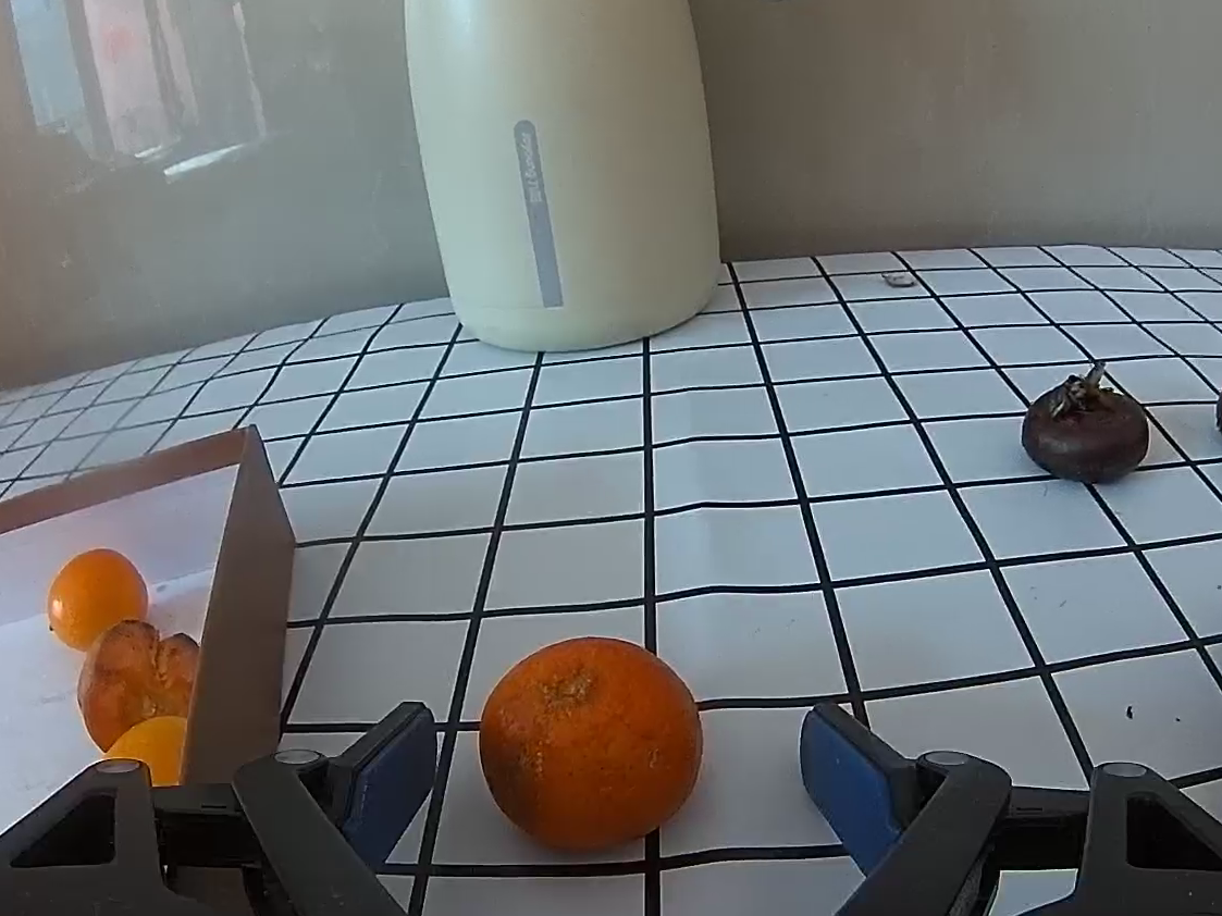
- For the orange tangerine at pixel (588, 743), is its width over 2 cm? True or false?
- true
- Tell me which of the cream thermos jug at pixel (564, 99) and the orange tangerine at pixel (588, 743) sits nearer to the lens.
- Comparing the cream thermos jug at pixel (564, 99) with the orange tangerine at pixel (588, 743), the nearer to the camera is the orange tangerine.
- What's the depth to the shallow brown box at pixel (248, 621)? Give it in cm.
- The camera sees the shallow brown box at pixel (248, 621) at a depth of 18.7 cm.
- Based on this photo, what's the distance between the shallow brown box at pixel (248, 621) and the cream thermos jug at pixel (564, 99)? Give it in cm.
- The 3D distance between the shallow brown box at pixel (248, 621) and the cream thermos jug at pixel (564, 99) comes to 22.9 cm.
